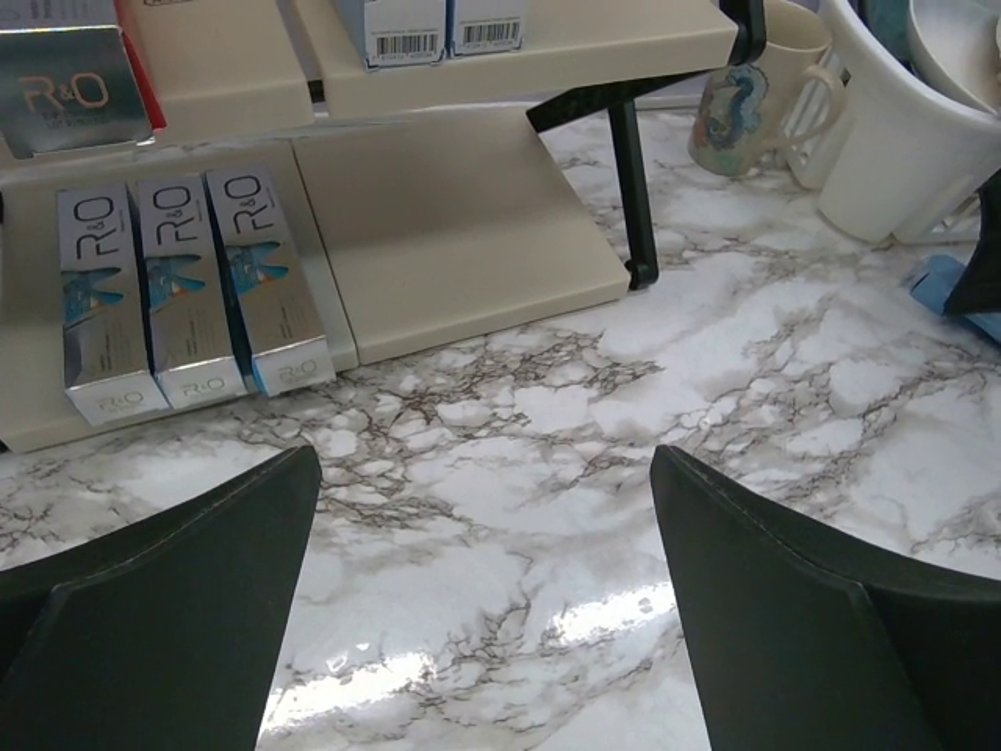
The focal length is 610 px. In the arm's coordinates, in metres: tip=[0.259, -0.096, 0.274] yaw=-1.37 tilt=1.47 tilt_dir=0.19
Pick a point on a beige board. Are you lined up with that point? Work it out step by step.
Beige board: at (457, 230)
Spot straight below the gripper: (451, 657)
Gap right in the picture ≈ -0.012 m
Gap up in the picture ≈ 0.329 m
Picture right, in the arm's axes = (cos(yaw), sin(yaw)) = (cos(-1.37), sin(-1.37)) = (0.199, -0.980)
Picture up, in the arm's axes = (-sin(yaw), cos(yaw)) = (0.980, 0.199)
Move = gap right × picture right + gap up × picture up = -0.012 × (0.199, -0.980) + 0.329 × (0.980, 0.199) = (0.320, 0.077) m
Target = tip + move = (0.259, -0.096) + (0.320, 0.077) = (0.579, -0.019) m
Length of the move = √(0.320² + 0.077²) = 0.329 m
Lined up (within 0.02 m)? 0.329 ≥ 0.02, so no
